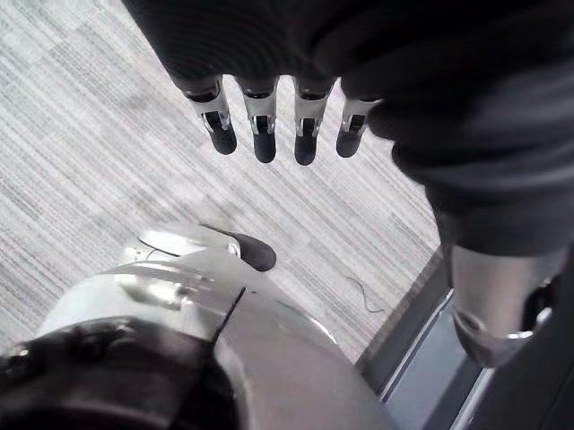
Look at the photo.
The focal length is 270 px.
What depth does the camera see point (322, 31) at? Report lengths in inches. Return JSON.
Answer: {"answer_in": 2.4}
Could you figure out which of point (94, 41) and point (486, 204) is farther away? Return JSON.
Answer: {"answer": "point (94, 41)"}
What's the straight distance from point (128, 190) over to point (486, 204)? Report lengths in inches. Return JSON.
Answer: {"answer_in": 23.2}
